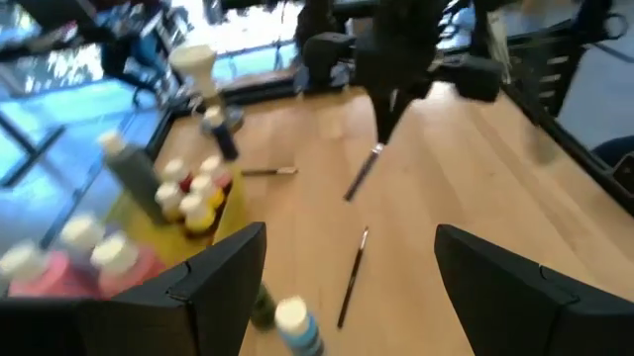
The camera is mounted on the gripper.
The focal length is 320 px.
[INFO] measured depth of the surface at 203,68: 23.5 in
[INFO] sensor-to-surface at 91,91 distance: 123.9 in
[INFO] the surface at 318,101 depth from viewpoint: 28.2 in
[INFO] the surface at 44,125 distance from viewpoint: 109.6 in
